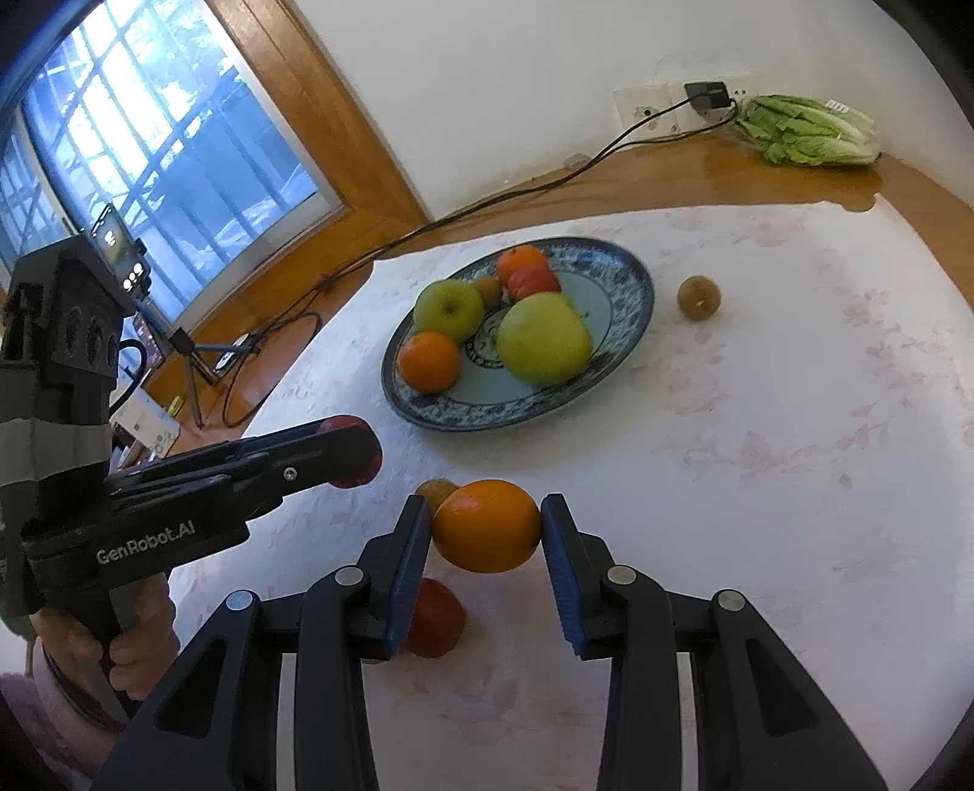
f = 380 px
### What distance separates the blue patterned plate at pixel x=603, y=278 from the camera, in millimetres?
222 mm.

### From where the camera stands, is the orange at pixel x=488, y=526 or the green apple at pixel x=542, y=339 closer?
The orange.

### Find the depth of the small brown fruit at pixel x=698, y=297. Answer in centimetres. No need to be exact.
17 cm.

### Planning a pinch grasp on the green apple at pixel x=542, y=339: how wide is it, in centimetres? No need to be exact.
4 cm.

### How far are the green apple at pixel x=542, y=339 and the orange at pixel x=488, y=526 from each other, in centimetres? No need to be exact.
9 cm.

